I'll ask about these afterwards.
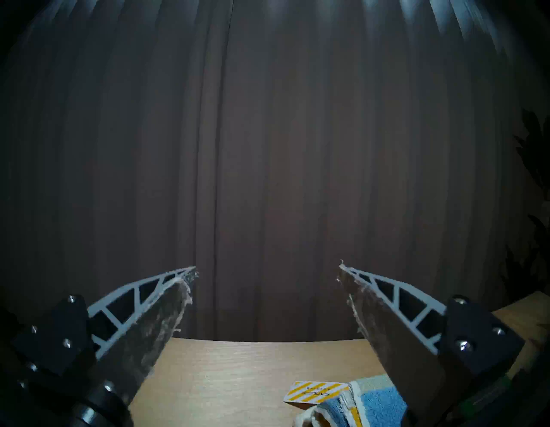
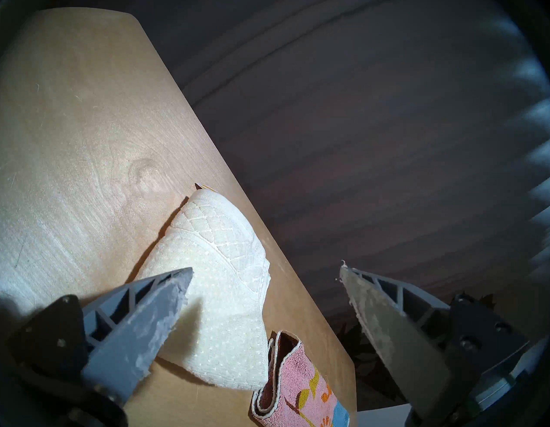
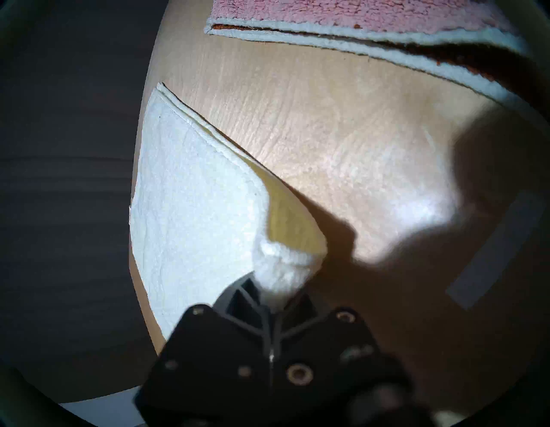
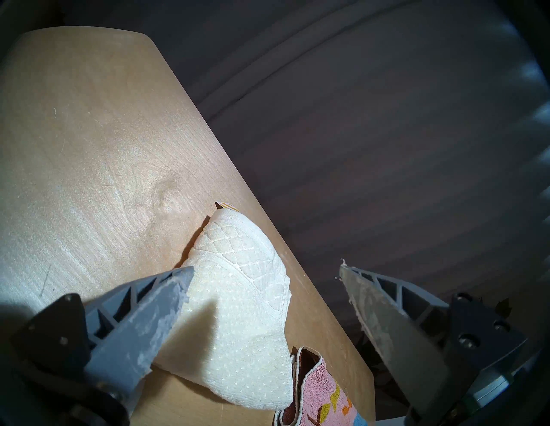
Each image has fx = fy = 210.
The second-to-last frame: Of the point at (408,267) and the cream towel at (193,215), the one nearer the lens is the point at (408,267).
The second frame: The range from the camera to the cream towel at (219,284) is twenty-one centimetres.
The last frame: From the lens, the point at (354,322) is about one hundred twenty-nine centimetres away.
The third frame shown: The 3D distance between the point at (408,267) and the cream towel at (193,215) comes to sixteen centimetres.
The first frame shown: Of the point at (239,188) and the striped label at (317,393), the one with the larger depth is the point at (239,188).
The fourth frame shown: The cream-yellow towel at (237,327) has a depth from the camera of nineteen centimetres.
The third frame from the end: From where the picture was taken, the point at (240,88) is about eighty centimetres away.
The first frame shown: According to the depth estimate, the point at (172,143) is seventy-nine centimetres from the camera.
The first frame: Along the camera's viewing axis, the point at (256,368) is twenty-nine centimetres out.
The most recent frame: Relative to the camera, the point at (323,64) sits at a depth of seventy-one centimetres.
